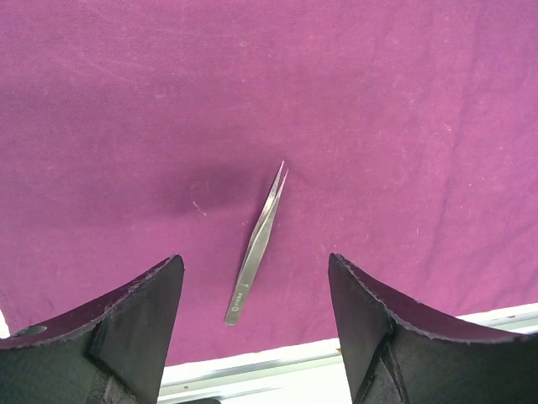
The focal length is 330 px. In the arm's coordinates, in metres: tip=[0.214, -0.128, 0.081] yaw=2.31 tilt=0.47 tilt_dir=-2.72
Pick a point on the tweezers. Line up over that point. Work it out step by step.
Tweezers: pixel (259, 244)
Where the gripper would land: (243, 202)
Gap right in the picture ≈ 0.010 m
Gap up in the picture ≈ -0.031 m
Picture right, in the arm's axes = (cos(yaw), sin(yaw)) = (cos(2.31), sin(2.31)) = (-0.674, 0.739)
Picture up, in the arm's axes = (-sin(yaw), cos(yaw)) = (-0.739, -0.674)
Move = gap right · picture right + gap up · picture up = 0.010 · (-0.674, 0.739) + (-0.031) · (-0.739, -0.674) = (0.016, 0.028) m
Goal = tip + move = (0.214, -0.128) + (0.016, 0.028) = (0.230, -0.100) m
Length of the move = √(0.016² + 0.028²) = 0.032 m
Already lined up (within 0.02 m)? 0.032 ≥ 0.02, so no
